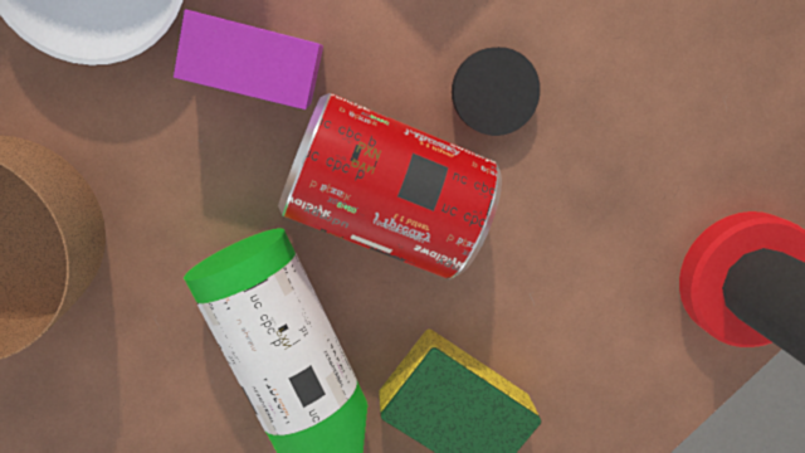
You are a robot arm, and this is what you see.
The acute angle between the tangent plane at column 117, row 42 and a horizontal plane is 45 deg.
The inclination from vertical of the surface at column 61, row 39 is 38 deg.
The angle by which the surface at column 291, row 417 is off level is 9 deg.
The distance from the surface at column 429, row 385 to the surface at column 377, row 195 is 14 centimetres.
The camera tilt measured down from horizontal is 75 deg.
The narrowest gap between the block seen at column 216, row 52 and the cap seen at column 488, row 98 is 8 centimetres.
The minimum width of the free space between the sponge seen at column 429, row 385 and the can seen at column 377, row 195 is 5 centimetres.
